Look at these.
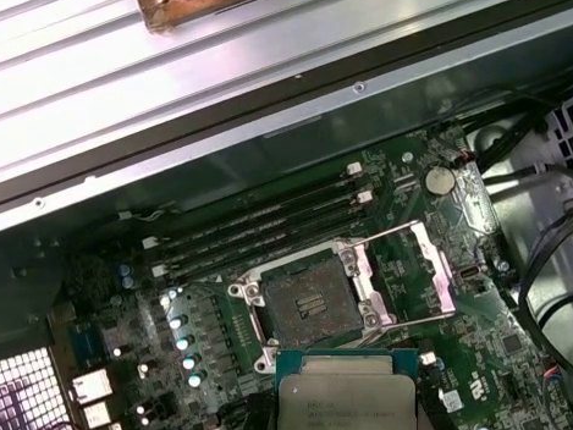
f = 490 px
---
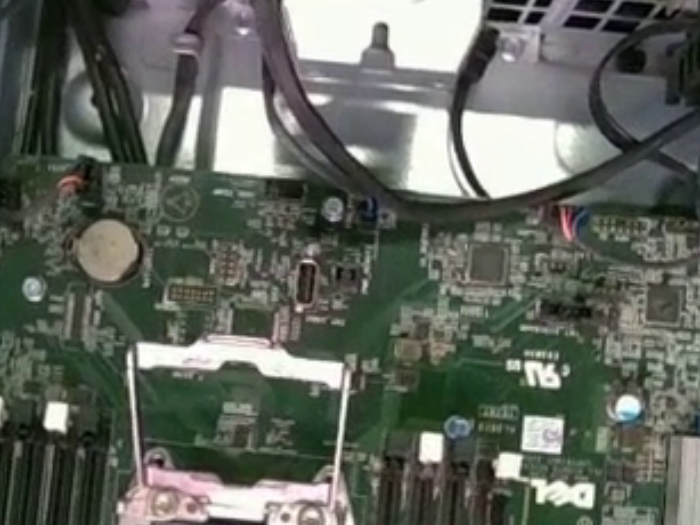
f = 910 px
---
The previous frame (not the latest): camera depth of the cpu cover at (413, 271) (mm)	332
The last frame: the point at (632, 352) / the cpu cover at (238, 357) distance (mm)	128
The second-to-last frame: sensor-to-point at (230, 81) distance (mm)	364
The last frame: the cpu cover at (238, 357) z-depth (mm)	290
